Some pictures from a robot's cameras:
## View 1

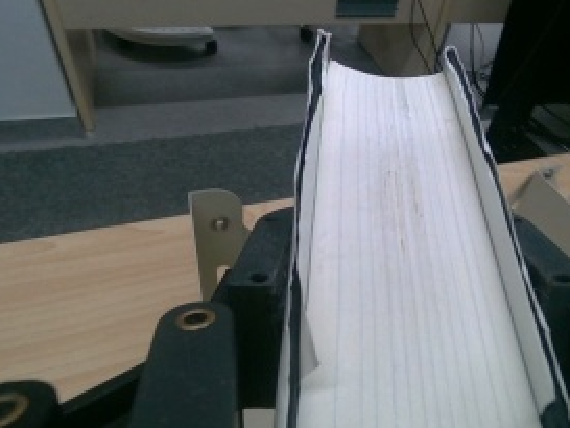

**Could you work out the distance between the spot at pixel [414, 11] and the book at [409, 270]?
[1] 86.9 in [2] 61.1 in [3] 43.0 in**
2

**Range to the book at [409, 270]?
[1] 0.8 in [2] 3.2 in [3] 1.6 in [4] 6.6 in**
2

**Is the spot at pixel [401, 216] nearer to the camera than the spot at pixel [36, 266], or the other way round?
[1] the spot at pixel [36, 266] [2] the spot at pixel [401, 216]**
2

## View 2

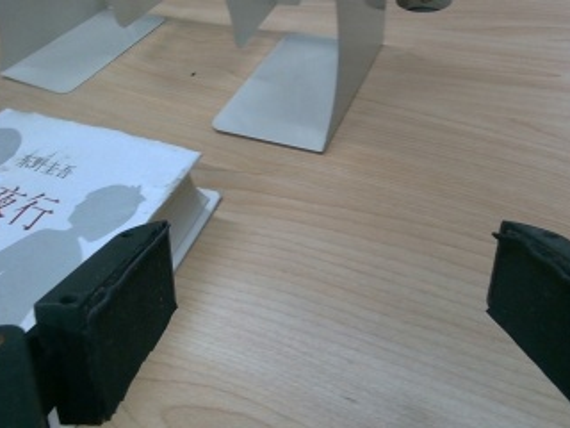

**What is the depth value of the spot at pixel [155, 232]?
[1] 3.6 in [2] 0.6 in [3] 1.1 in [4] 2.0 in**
1

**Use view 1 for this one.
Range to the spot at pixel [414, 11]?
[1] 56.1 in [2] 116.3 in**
1

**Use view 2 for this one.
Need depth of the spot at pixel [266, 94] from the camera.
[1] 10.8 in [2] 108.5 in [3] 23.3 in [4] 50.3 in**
1

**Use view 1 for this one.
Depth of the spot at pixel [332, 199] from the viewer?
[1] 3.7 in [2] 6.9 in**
1

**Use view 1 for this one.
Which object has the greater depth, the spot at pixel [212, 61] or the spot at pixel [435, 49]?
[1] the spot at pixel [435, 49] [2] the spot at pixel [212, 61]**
2

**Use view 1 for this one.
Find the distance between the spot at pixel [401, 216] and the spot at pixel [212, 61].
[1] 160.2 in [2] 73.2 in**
2

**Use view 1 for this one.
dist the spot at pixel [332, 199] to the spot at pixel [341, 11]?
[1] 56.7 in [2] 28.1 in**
1

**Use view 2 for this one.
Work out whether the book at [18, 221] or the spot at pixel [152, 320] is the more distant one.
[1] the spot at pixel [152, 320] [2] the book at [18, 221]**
2

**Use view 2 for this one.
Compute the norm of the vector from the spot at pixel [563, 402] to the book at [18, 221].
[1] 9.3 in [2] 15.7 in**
1

